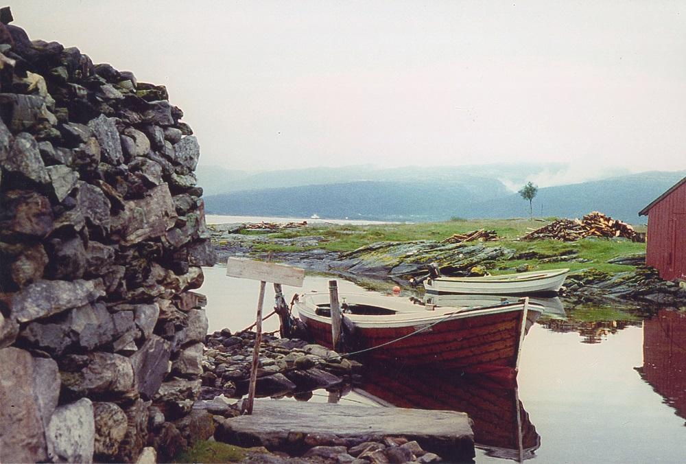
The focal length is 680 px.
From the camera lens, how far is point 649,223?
115ft

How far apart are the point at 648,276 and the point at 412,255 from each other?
18934 mm

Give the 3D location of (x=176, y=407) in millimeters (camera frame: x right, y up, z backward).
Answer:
(-1884, -1985, -7691)

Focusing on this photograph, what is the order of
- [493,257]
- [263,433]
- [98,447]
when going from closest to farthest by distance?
[98,447]
[263,433]
[493,257]

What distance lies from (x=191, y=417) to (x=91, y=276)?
9.17ft

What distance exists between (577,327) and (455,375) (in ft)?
33.3

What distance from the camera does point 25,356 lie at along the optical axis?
4988mm

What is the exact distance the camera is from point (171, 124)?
25.2 ft

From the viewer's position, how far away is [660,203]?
3422 centimetres

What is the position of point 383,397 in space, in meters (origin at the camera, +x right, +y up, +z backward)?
(0.84, -3.44, -14.16)

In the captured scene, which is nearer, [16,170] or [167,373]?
[16,170]

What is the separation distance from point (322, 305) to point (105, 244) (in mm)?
14924

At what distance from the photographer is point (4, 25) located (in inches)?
201

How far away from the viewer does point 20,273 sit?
16.4 feet

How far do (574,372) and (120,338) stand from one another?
43.7ft

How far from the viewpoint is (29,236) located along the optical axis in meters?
5.14

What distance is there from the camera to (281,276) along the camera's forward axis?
927 cm

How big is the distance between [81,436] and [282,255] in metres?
51.7

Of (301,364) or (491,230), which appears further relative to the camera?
(491,230)

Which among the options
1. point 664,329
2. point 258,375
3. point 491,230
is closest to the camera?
point 258,375

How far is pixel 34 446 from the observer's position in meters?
4.96

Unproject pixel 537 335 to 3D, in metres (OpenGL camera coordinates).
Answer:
(6.42, -3.41, -22.42)

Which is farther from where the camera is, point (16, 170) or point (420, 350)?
point (420, 350)
